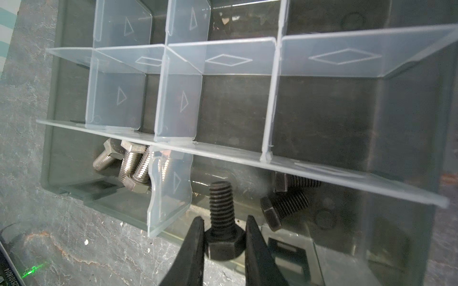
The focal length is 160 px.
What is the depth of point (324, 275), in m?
0.12
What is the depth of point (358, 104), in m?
0.12
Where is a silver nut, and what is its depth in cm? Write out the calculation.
Position in the image: (132, 147)
Edge pixels: (120, 144), (145, 150)
Size in pixels = √((145 − 120)² + (150 − 144)²) = 26 px
Actual size ≈ 2.5 cm
Distance from the camera = focal length × actual size ÷ size in pixels = 160 × 2.5 ÷ 26 = 15.4 cm
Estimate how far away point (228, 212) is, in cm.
8.4
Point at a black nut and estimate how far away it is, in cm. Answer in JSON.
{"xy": [271, 215], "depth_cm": 11.5}
